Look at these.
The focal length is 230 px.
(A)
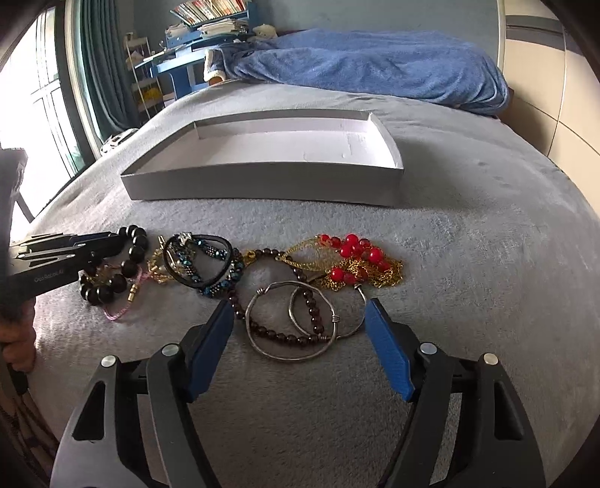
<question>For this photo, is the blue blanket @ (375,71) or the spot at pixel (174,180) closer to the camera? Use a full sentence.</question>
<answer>Between the spot at pixel (174,180) and the blue blanket @ (375,71), the nearer to the camera turns out to be the spot at pixel (174,180).</answer>
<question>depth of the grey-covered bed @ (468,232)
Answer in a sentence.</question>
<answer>The distance from the camera to the grey-covered bed @ (468,232) comes out to 16 centimetres.</answer>
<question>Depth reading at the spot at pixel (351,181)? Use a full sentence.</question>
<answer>Looking through the camera, the spot at pixel (351,181) is about 17 centimetres away.</answer>
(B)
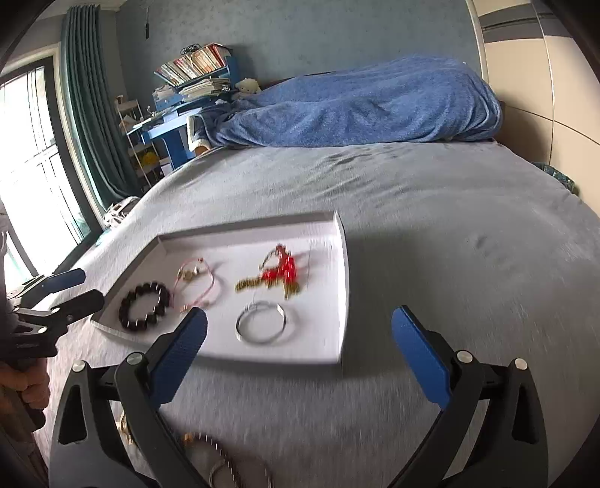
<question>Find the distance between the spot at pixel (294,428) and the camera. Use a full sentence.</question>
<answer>The spot at pixel (294,428) has a depth from the camera of 12 centimetres.</answer>
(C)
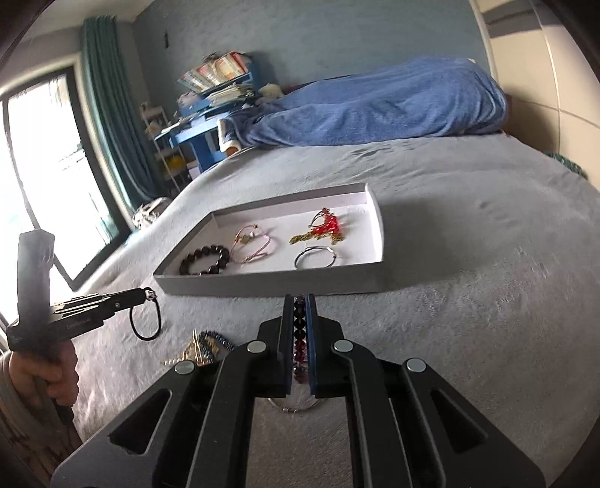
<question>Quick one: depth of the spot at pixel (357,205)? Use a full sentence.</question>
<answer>The z-distance from the camera to the spot at pixel (357,205) is 35 centimetres.</answer>
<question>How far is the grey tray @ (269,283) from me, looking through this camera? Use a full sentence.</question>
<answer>The photo places the grey tray @ (269,283) at a depth of 23 centimetres.</answer>
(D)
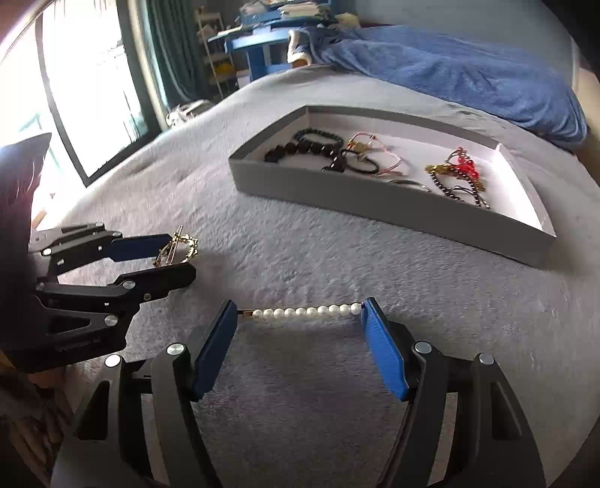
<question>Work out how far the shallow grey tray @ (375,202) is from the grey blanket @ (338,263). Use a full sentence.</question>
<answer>Taking depth into account, the shallow grey tray @ (375,202) and the grey blanket @ (338,263) are 5 centimetres apart.</answer>
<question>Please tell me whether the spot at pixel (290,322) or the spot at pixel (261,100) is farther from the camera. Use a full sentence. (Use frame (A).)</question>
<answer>As for the spot at pixel (290,322) and the spot at pixel (261,100), the farther away is the spot at pixel (261,100).</answer>
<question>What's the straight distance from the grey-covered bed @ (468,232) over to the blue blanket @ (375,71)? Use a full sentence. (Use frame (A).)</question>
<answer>The direct distance between the grey-covered bed @ (468,232) and the blue blanket @ (375,71) works out to 88 centimetres.</answer>
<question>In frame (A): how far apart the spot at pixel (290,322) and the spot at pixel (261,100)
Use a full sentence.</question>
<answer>distance from the spot at pixel (290,322) to the spot at pixel (261,100) is roughly 64 centimetres</answer>
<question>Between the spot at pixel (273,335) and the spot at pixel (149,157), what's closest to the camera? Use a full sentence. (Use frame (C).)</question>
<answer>Depth-wise, of the spot at pixel (273,335) and the spot at pixel (149,157), the nearer is the spot at pixel (273,335).</answer>
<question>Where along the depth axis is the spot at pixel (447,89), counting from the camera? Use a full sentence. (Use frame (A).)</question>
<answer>The spot at pixel (447,89) has a depth from the camera of 59 centimetres.</answer>
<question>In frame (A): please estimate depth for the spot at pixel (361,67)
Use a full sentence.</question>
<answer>The spot at pixel (361,67) is at a depth of 70 centimetres.</answer>
